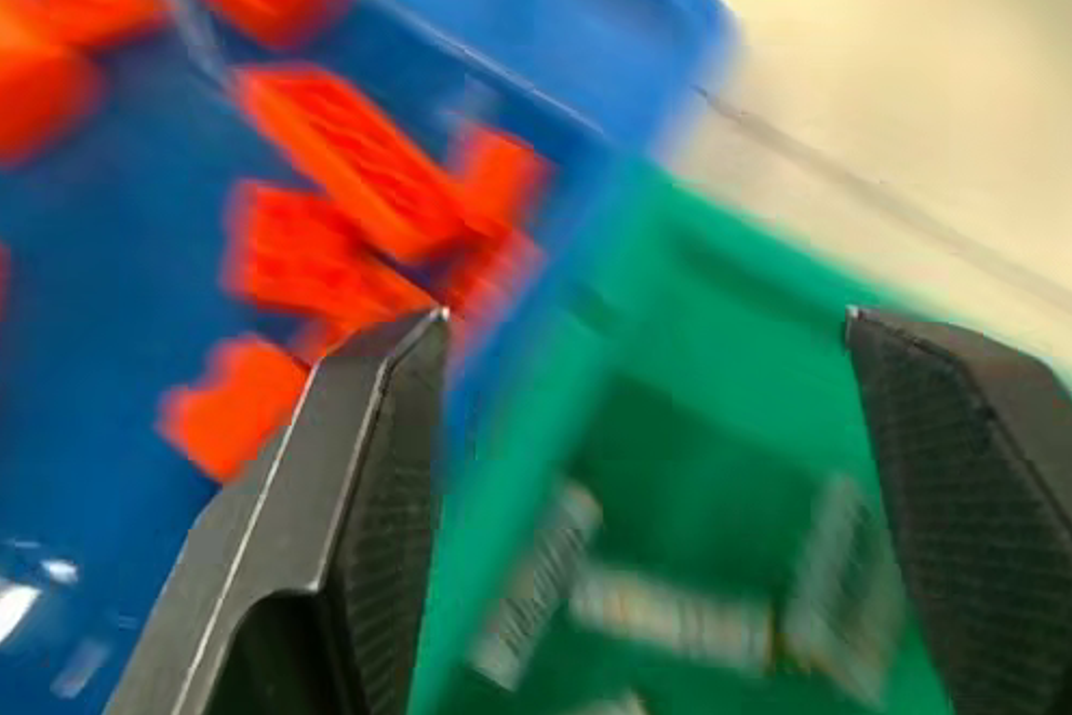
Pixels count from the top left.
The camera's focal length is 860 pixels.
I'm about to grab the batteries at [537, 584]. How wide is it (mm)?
Around 13 mm, I'd say.
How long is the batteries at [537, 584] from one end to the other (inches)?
It's 1.9 in long.
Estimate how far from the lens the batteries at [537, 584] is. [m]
It's about 0.200 m away.
